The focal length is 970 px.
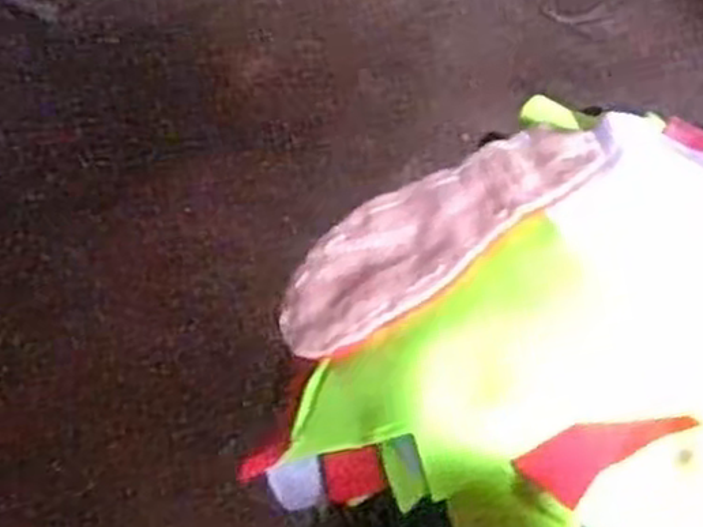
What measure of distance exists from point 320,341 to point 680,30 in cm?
112.8

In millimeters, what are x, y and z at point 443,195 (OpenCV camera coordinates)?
(56, -41, 570)

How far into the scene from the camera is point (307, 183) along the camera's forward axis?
163.0cm

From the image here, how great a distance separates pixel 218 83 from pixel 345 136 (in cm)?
22.8

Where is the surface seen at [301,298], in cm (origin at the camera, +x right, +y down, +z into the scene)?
(-2.4, 1.8, 57.5)

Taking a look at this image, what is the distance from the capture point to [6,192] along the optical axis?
1582 mm

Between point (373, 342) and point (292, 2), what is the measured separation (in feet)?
3.904

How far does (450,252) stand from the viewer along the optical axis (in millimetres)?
547

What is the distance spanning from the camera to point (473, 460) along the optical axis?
1.731 ft

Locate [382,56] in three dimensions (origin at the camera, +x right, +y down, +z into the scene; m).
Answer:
(0.055, -0.342, 1.586)

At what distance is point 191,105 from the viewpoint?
1647 millimetres

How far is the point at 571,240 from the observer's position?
0.543 meters

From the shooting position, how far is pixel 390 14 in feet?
5.225

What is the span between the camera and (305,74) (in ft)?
5.283

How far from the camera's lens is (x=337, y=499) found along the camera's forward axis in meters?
0.561

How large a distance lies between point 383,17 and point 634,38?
41.7cm
